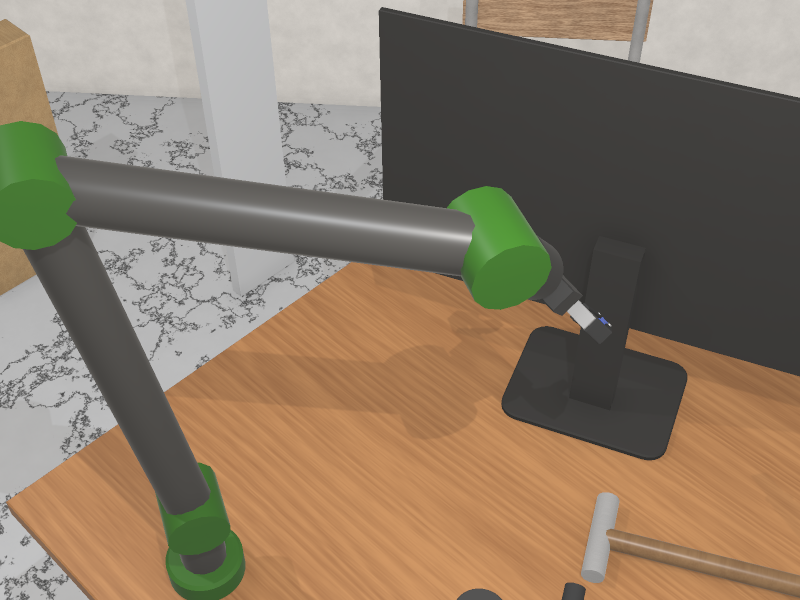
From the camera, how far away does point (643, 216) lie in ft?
4.089

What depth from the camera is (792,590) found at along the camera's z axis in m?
1.262

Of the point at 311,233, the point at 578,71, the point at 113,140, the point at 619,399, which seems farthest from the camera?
the point at 113,140

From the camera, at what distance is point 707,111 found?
1123 mm

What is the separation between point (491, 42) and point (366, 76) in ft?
7.509

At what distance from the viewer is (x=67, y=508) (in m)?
1.366

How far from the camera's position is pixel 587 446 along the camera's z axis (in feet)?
4.678

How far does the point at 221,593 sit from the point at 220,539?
9.8cm

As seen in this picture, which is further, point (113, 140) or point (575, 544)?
point (113, 140)

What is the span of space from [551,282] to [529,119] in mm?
289

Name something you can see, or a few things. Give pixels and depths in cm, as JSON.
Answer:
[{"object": "monitor", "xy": [617, 204], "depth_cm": 124.9}]

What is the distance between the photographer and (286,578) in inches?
51.10

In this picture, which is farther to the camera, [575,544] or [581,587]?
[575,544]

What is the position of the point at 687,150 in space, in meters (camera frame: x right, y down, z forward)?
(0.300, -0.156, 1.164)

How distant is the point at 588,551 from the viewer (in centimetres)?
129.6

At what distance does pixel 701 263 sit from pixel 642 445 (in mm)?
275

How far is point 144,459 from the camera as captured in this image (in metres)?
1.096

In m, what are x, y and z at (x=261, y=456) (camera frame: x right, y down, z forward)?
(-0.176, 0.199, 1.418)
